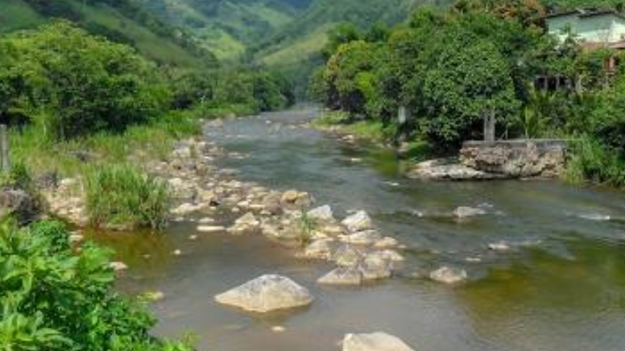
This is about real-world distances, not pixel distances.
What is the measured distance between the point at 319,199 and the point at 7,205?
13758 millimetres

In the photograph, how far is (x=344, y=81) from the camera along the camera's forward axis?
7814 centimetres

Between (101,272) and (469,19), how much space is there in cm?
4636

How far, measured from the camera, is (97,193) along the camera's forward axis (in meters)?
27.2

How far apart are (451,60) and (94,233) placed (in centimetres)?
2609

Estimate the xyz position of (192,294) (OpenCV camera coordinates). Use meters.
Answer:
(-3.18, 3.13, 20.60)

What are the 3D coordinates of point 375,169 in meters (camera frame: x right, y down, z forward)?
(3.68, -0.36, 45.45)

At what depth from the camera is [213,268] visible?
23.1m

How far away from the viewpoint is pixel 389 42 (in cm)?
6930

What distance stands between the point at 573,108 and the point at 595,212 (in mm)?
15950

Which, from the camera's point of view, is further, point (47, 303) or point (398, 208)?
point (398, 208)

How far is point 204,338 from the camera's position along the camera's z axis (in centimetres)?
1729

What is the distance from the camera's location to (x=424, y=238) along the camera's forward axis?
89.0 feet

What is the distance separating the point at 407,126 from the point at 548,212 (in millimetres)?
27042

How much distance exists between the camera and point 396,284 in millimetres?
21618

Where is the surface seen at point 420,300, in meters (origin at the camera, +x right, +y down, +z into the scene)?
(2.77, 3.23, 20.22)

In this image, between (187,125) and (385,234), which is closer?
(385,234)

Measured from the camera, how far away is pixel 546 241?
87.1ft

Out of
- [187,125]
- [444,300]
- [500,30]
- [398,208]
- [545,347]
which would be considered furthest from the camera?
[187,125]

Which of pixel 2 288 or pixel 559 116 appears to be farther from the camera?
pixel 559 116

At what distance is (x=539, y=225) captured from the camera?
29.2 metres

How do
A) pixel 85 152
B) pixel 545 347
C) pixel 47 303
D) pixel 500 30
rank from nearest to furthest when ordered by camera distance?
pixel 47 303 → pixel 545 347 → pixel 85 152 → pixel 500 30

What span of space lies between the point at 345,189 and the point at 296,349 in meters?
21.2
